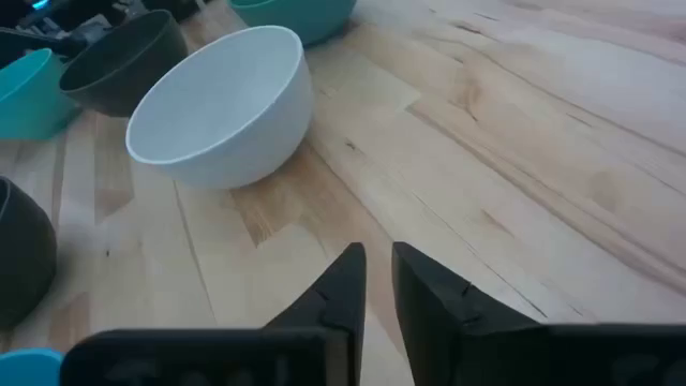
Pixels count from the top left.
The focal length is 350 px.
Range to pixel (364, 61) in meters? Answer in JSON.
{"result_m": 0.337}
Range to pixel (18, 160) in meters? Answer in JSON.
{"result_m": 0.488}
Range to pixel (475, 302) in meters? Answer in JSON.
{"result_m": 0.067}
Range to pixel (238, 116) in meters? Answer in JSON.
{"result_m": 0.331}
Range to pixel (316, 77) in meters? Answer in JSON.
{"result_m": 0.349}
